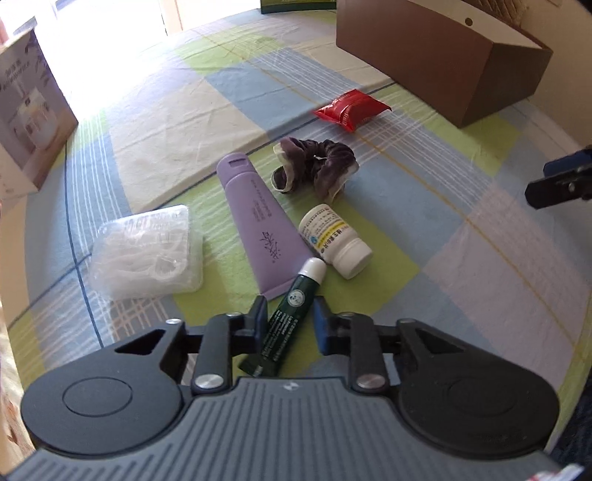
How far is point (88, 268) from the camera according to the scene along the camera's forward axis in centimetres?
19.1

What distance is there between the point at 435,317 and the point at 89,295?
0.266 metres

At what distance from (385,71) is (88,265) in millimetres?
417

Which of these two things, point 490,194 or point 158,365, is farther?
point 490,194

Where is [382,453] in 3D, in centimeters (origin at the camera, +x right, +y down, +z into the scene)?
(1.7, 4.1, 3.8)

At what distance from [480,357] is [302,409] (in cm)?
5.5

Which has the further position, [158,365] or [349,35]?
[349,35]

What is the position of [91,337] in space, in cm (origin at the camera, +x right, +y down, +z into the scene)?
(-15.5, 7.9, 16.3)

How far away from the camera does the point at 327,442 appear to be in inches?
1.66

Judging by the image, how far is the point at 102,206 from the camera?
22.2cm

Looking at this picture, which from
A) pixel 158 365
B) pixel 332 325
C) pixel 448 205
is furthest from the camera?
pixel 448 205

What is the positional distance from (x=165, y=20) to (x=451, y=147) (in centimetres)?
166.9

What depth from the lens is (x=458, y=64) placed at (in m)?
0.212

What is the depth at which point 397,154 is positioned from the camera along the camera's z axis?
24.2 centimetres

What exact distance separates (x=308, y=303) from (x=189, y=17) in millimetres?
1767

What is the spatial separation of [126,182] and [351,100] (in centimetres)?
23.8

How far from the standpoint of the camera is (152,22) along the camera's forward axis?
1056 mm

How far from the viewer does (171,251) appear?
0.173 meters

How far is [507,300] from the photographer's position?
163 mm

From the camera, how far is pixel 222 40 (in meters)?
0.401

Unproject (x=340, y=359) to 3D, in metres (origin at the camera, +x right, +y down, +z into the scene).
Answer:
(0.031, 0.076, 0.156)

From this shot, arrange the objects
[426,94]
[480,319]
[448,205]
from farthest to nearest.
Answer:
1. [426,94]
2. [448,205]
3. [480,319]

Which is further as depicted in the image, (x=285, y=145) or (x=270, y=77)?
(x=270, y=77)
